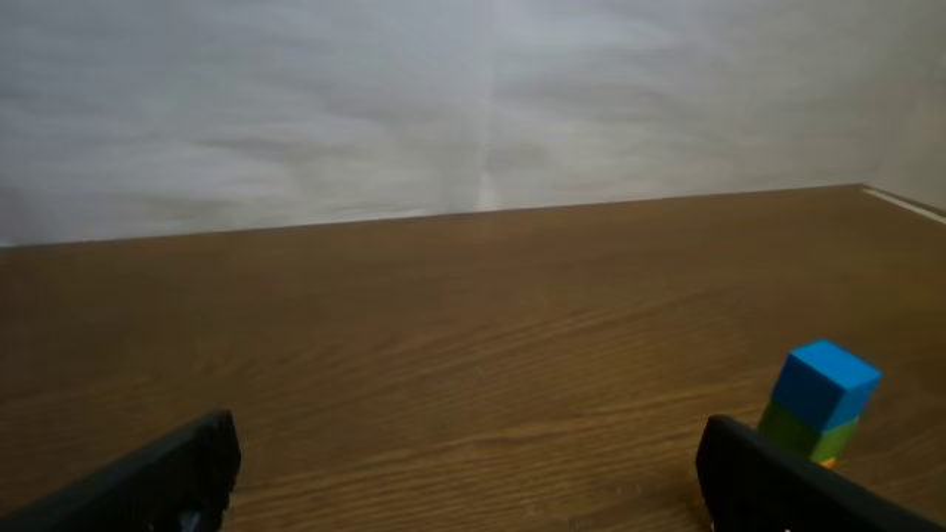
* **end effector to the blue cube axial (mm):** 111
* **the blue cube lateral displacement (mm):** right: 160
